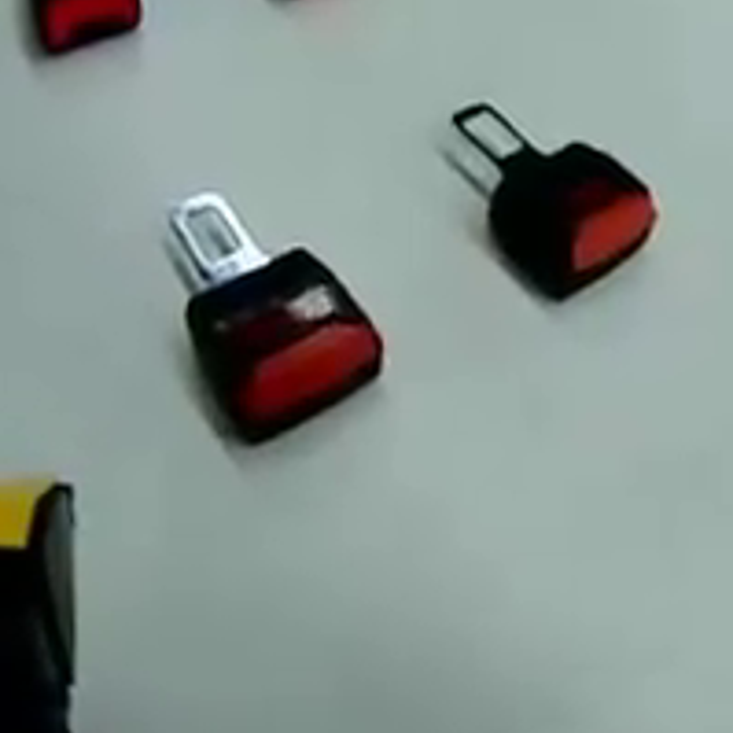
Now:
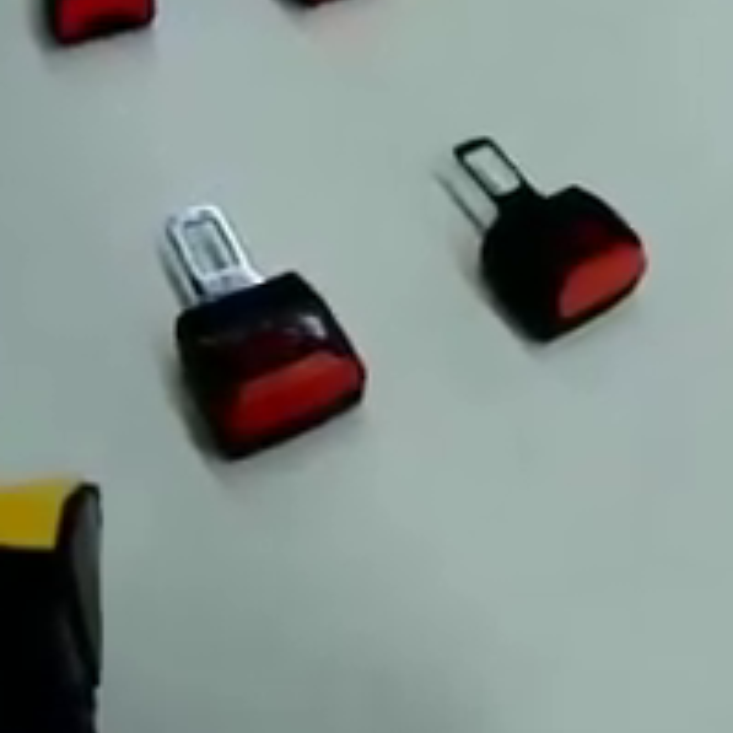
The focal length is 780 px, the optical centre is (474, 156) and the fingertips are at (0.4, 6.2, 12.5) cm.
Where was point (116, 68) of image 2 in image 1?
[105, 73]
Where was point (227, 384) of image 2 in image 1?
[242, 366]
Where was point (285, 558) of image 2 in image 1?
[311, 539]
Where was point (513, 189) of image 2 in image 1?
[515, 151]
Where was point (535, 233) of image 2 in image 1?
[542, 192]
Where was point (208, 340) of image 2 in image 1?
[220, 324]
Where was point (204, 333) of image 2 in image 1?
[215, 317]
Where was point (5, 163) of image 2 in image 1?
[2, 174]
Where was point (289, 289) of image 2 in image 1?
[297, 265]
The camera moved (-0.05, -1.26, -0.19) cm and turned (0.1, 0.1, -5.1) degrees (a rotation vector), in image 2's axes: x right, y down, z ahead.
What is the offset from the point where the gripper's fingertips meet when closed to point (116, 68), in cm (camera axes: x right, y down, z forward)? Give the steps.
In image 1: (105, 73)
Lens distortion: too large to triangulate
Depth by eye: about 31.1 cm
Right of the camera: about -15.5 cm
Down from the camera: about -3.8 cm
Offset = (right, down, depth) - fingertips = (-15.5, -3.8, 31.1) - (0.4, 6.2, 12.5) = (-15.9, -10.0, 18.6) cm
If I closed now, would that point be between the fingertips? no
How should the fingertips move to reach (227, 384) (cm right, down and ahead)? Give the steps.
In image 1: (242, 366)
Lens distortion: too large to triangulate
Depth by eye: about 20.9 cm
Right of the camera: about -7.1 cm
Down from the camera: about 6.6 cm
Offset = (right, down, depth) - fingertips = (-7.1, 6.6, 20.9) - (0.4, 6.2, 12.5) = (-7.5, 0.4, 8.4) cm
If I closed now, would that point be between the fingertips? no
